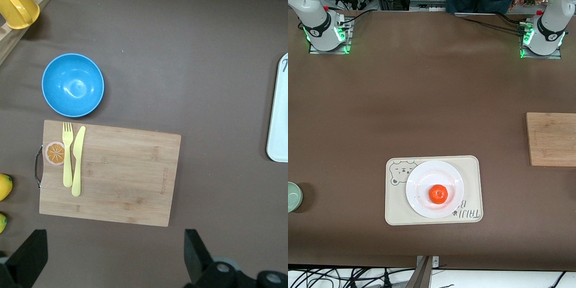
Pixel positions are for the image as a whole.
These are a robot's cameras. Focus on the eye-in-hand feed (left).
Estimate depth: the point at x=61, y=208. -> It's about 56.9cm away.
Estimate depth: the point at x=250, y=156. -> It's about 59.7cm away.
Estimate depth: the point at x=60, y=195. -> It's about 56.5cm away.
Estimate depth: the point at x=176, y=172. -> It's about 59.0cm away.
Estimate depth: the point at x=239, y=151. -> It's about 59.3cm away.
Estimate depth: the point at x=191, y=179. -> It's about 59.5cm away.
